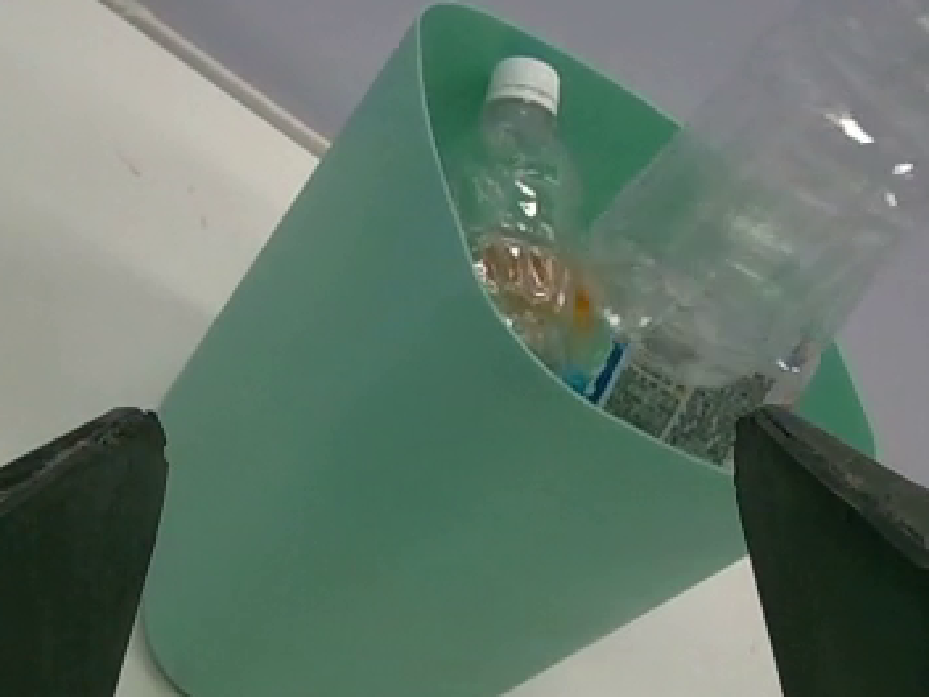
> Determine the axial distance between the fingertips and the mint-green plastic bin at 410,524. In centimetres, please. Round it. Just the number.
8
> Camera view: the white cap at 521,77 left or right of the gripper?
right
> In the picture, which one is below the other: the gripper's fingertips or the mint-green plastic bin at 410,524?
The mint-green plastic bin at 410,524
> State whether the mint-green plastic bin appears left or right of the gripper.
left
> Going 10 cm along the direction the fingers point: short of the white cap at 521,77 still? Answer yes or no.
Yes
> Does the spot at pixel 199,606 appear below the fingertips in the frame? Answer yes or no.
Yes
